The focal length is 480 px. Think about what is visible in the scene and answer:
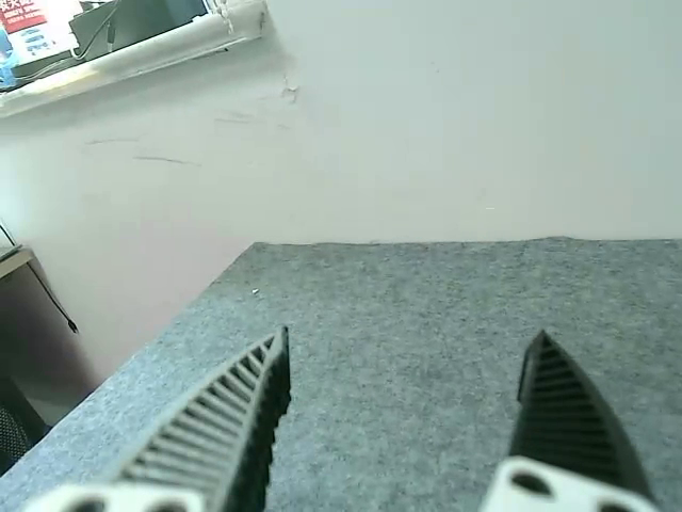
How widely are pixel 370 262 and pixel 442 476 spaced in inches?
10.76

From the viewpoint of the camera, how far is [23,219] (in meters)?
0.903

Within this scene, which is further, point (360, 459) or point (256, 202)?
point (256, 202)

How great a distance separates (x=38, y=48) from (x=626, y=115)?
2.271 ft

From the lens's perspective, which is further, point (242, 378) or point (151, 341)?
point (151, 341)

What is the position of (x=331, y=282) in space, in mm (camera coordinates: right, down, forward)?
(-7, 27, 510)

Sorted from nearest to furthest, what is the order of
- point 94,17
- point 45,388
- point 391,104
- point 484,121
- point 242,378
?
point 242,378
point 484,121
point 391,104
point 94,17
point 45,388

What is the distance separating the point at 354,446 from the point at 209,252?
1.496ft

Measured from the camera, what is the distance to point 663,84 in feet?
1.176

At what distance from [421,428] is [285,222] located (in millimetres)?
354

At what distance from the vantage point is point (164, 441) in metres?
0.085

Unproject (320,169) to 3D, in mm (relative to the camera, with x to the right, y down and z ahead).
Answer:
(-21, -99, 544)

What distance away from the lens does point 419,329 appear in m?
0.403

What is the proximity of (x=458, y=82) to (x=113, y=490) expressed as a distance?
1.400ft

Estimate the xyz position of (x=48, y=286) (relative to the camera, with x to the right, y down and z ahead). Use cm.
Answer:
(-59.3, 6.1, 98.6)

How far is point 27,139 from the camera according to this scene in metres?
0.764

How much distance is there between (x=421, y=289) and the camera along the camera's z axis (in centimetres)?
45.2

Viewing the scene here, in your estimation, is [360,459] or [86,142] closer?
[360,459]

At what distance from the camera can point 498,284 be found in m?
0.425

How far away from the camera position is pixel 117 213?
2.505 feet

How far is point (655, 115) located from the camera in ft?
1.219

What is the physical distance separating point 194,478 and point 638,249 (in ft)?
1.434

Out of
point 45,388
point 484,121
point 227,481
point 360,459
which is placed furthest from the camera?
point 45,388
